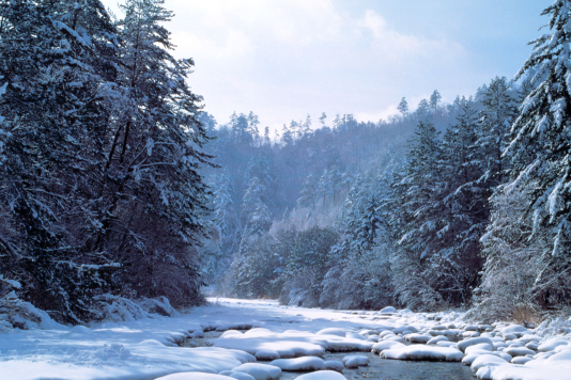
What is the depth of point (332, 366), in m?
8.91
